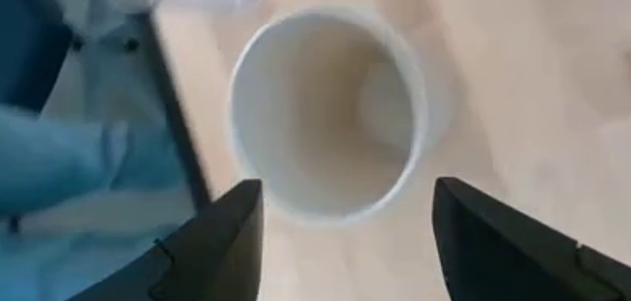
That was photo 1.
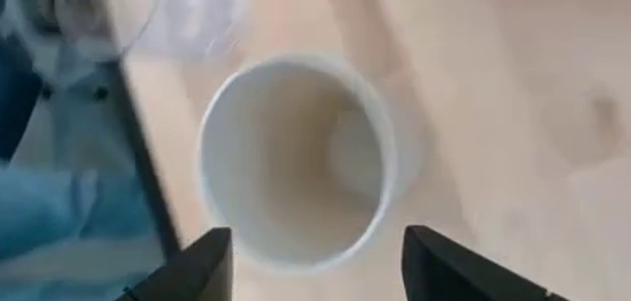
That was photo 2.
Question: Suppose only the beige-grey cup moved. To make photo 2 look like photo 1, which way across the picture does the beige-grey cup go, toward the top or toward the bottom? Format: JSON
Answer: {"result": "toward the top"}

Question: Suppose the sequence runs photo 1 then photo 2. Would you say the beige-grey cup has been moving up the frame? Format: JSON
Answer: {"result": "no"}

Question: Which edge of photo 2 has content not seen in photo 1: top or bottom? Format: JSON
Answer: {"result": "top"}

